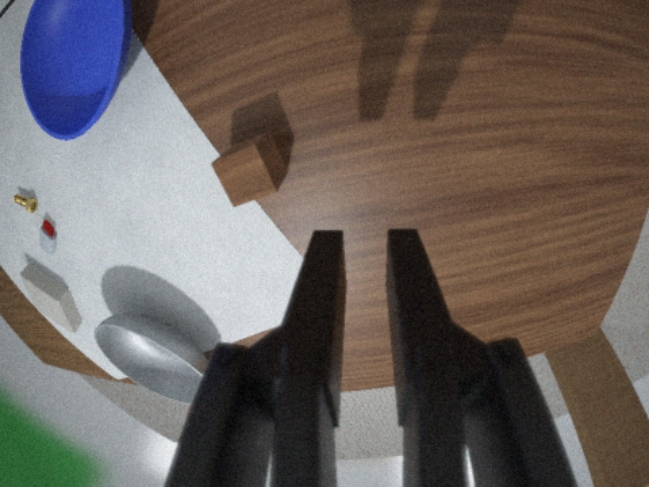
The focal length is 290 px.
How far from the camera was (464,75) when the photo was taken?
4.15 inches

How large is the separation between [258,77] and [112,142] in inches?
4.00

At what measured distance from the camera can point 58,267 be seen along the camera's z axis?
214mm

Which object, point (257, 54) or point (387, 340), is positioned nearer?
point (257, 54)

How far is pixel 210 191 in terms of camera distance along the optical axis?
15.3cm

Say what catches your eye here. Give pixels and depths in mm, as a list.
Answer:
- block [250, 169]: 120 mm
- plug [47, 238]: 179 mm
- bowl [152, 357]: 261 mm
- box [52, 298]: 212 mm

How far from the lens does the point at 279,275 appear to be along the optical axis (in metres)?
0.184

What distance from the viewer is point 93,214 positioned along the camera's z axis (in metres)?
0.171

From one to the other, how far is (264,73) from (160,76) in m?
0.058

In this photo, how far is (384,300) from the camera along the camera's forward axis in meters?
0.190

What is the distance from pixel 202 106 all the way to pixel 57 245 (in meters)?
0.215

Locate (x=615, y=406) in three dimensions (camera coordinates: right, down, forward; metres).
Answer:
(1.808, 1.079, 0.970)

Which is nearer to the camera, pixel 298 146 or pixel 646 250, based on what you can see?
pixel 298 146

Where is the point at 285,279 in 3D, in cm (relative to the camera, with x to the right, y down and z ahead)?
(-2.5, 2.3, 18.5)

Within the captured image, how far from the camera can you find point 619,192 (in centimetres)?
12.0

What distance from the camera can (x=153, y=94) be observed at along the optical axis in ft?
0.401

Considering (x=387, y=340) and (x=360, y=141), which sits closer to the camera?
(x=360, y=141)

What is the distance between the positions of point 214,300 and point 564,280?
10.47 inches
